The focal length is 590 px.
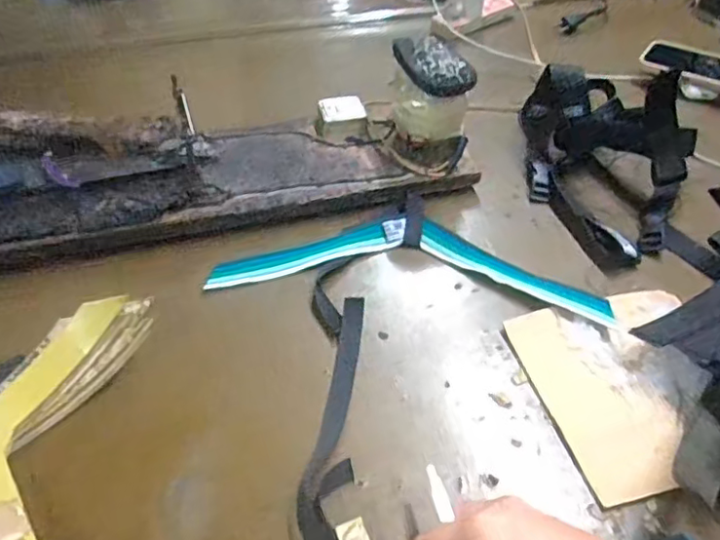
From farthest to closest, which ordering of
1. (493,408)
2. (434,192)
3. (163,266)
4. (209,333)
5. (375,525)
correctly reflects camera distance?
1. (434,192)
2. (163,266)
3. (209,333)
4. (493,408)
5. (375,525)

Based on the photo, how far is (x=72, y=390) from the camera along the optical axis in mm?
419

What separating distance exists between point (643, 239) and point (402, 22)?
1.857 ft

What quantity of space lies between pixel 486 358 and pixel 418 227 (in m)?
0.152

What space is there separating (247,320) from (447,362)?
0.538 feet

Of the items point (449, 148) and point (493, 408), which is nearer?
point (493, 408)

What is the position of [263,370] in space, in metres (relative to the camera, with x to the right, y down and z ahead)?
(-0.074, 0.077, 0.451)

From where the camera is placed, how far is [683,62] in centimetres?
75.0

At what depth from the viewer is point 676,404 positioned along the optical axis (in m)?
0.422

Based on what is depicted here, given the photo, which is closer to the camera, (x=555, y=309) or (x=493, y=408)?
(x=493, y=408)

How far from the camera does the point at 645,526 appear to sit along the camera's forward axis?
14.48 inches

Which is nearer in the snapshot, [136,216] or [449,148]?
[136,216]

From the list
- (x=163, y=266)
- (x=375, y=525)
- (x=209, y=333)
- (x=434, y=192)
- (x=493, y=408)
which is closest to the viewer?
(x=375, y=525)

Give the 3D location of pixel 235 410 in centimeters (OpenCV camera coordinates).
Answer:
(-9.0, 10.2, 42.7)

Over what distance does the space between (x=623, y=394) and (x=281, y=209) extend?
328 millimetres

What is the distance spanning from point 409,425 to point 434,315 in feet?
0.343

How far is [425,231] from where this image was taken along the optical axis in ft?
1.815

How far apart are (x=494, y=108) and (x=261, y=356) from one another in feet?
1.527

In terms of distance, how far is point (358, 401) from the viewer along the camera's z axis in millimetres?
432

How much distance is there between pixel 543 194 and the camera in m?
0.596

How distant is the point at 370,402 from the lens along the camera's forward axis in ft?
1.417

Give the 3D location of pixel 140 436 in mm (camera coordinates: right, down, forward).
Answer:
(-153, 116, 412)

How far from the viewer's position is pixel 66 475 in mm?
387
